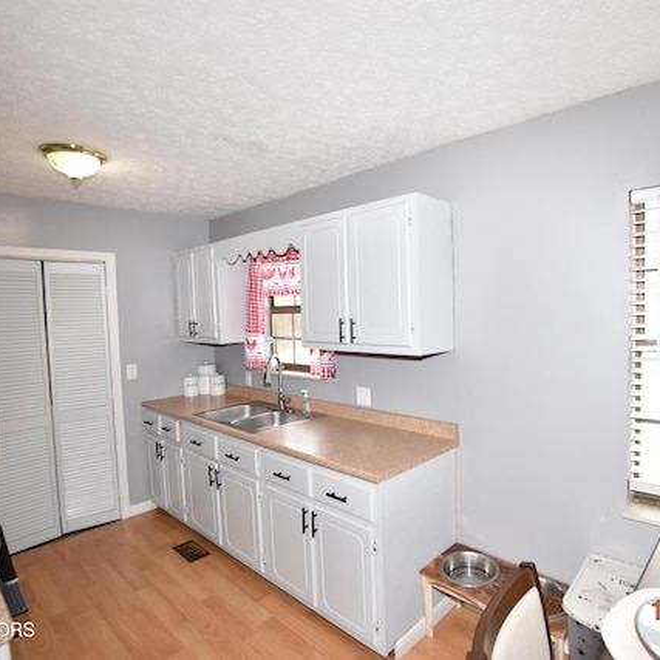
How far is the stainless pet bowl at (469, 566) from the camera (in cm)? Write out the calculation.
Edge pixels: (439, 569), (500, 569)
Actual size ≈ 30.1 cm
Apparent size = 500 - 439 = 61 px
Focal length ≈ 430 px
Depth = focal length * actual size / apparent size = 430 * 30.1 / 61 = 212.2 cm
